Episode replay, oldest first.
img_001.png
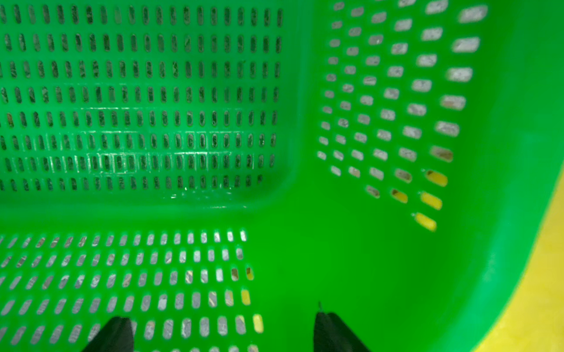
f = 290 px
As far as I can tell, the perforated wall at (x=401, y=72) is 14.6 cm from the camera.
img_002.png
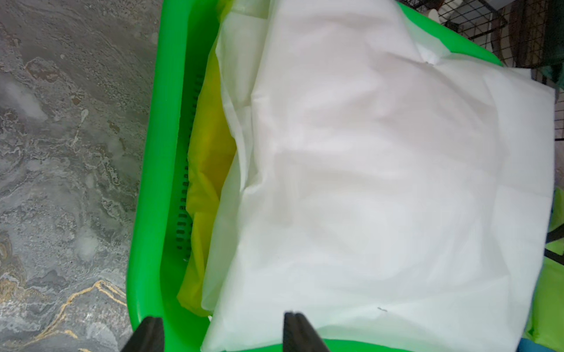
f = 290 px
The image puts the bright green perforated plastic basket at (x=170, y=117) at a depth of 14.5 cm.
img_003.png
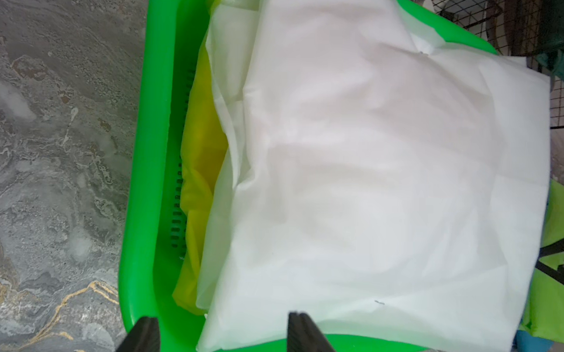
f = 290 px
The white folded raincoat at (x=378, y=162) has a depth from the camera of 18.0 cm.
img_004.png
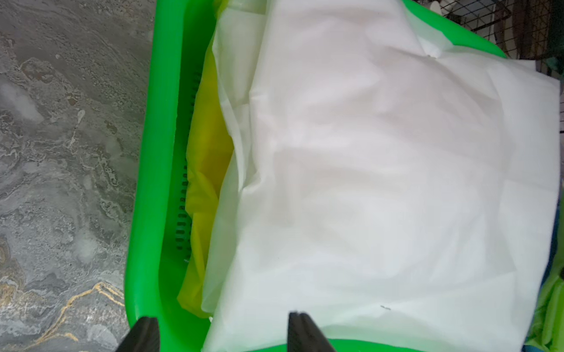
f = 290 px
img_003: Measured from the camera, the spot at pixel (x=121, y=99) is 21.6 cm away.
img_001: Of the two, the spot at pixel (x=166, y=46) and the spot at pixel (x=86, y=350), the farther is the spot at pixel (x=166, y=46).
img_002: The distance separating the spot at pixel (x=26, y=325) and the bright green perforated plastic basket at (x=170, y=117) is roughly 18.9 cm.
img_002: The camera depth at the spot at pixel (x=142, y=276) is 14.5 cm.
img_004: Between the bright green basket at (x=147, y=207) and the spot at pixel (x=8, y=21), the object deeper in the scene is the spot at pixel (x=8, y=21).
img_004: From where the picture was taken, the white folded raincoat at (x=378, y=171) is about 18.0 cm away.
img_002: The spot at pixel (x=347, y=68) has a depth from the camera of 17.8 cm.
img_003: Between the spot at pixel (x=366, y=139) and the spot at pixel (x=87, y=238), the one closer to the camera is the spot at pixel (x=366, y=139).
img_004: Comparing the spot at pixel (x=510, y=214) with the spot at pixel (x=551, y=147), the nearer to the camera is the spot at pixel (x=510, y=214).
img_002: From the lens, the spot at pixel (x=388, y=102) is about 19.1 cm away.
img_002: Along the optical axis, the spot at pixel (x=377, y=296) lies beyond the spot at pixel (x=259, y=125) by 3.4 cm.
